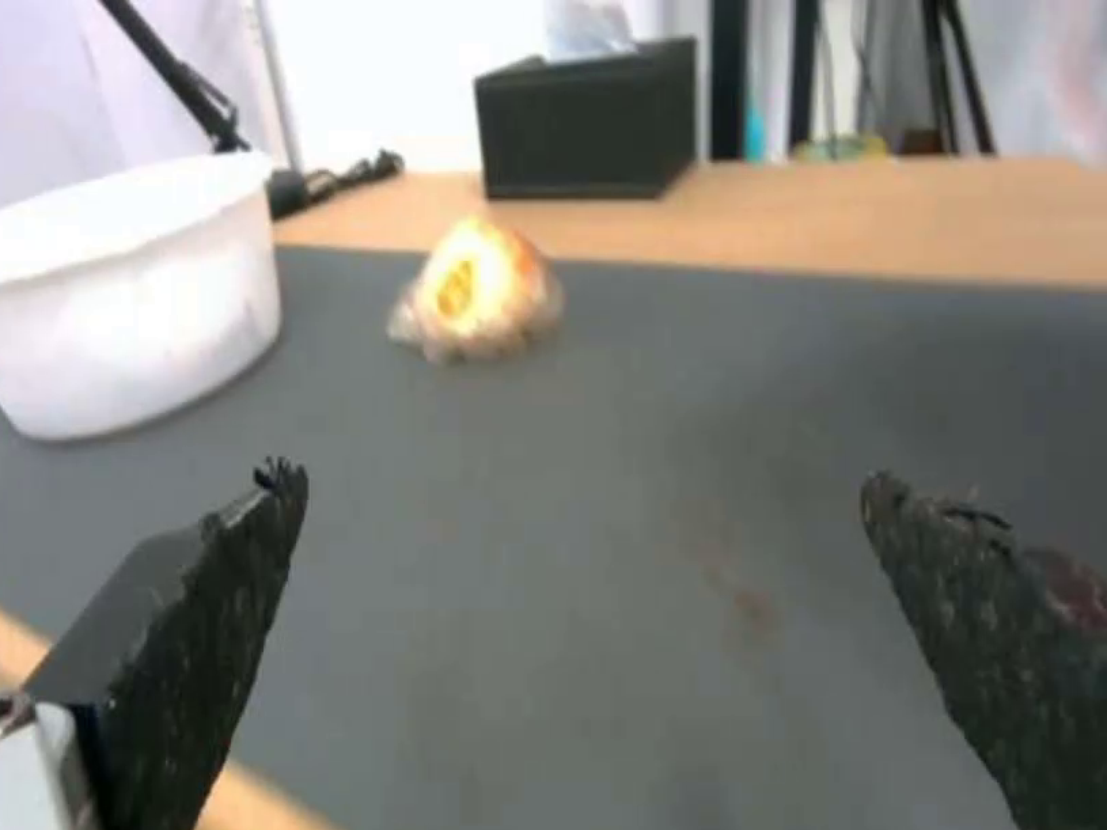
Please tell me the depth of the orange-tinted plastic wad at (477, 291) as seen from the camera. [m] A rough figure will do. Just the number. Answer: 0.41
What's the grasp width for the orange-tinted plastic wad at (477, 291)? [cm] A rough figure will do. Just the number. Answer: 8
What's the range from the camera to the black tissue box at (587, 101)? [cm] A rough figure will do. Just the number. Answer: 63
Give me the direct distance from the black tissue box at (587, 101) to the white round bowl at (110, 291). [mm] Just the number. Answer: 437
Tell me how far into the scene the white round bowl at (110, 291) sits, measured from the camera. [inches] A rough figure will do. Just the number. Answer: 15
